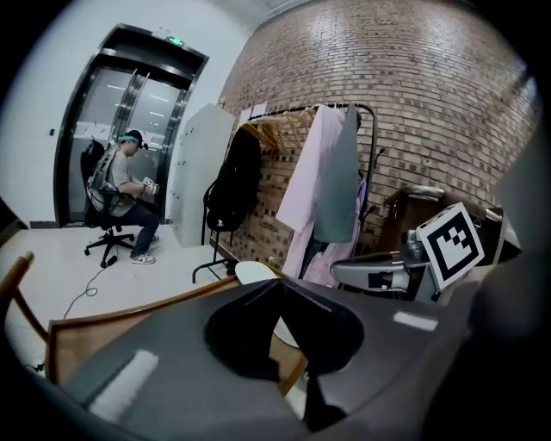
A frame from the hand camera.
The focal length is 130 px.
### So how far away from us is the surface at (387, 170) in this picture? Answer in millimetres. Digits only.
606

### distance from the surface at (275, 145) to the surface at (295, 170)? Answer in millimetres. Digits only.
715

### Work out how far the surface at (387, 170) is from the surface at (237, 260). Answer in millimetres. Digits only.
1571

### Give me the depth of the surface at (295, 170). Answer in millimetres. Digits only.
451

